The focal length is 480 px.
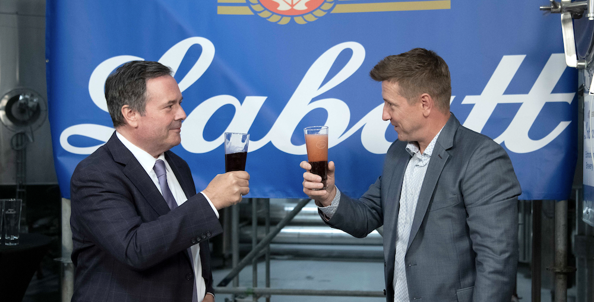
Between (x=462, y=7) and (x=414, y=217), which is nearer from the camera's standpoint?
(x=414, y=217)

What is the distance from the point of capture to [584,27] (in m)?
1.74

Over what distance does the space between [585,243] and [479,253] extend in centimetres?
298

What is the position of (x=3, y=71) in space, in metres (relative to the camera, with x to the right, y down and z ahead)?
(-3.15, -0.86, 5.15)

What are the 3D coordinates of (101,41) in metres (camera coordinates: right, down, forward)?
(-0.99, -0.55, 2.42)

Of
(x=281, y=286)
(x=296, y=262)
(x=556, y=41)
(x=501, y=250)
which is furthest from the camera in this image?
(x=296, y=262)

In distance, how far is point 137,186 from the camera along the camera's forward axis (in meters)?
1.43

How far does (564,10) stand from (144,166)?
1634 mm

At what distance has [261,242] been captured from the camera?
10.2ft

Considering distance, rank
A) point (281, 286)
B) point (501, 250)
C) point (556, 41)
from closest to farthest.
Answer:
point (501, 250), point (556, 41), point (281, 286)

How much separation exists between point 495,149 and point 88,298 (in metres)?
1.30

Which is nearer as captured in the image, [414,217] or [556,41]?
[414,217]

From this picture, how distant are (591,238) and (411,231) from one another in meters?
2.64

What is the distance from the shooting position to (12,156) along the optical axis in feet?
17.4

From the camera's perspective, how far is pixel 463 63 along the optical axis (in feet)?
7.30

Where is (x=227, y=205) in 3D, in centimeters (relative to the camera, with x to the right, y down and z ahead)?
(-21, 16, 144)

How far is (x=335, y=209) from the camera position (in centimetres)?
173

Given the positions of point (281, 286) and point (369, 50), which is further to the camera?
point (281, 286)

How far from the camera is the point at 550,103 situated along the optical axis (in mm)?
2188

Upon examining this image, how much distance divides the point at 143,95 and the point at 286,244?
7.91 meters

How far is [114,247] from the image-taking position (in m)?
1.29

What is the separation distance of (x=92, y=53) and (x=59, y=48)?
0.57 feet

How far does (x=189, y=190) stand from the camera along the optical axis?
66.6 inches
